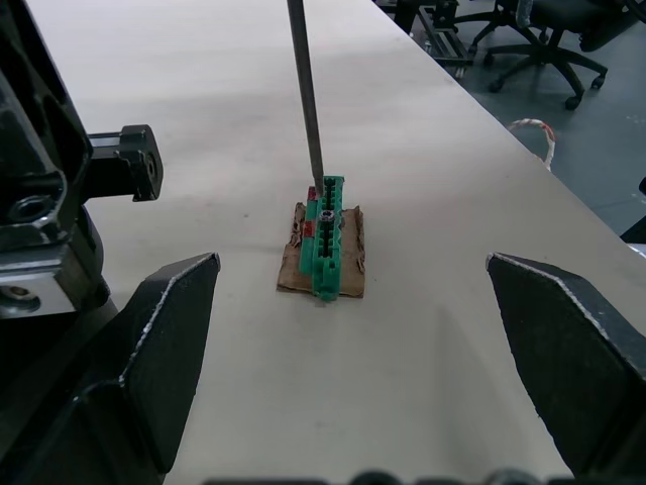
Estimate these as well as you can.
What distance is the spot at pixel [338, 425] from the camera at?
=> 10.1 cm
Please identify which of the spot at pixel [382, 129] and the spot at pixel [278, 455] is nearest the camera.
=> The spot at pixel [278, 455]
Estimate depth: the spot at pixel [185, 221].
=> 15.4 cm
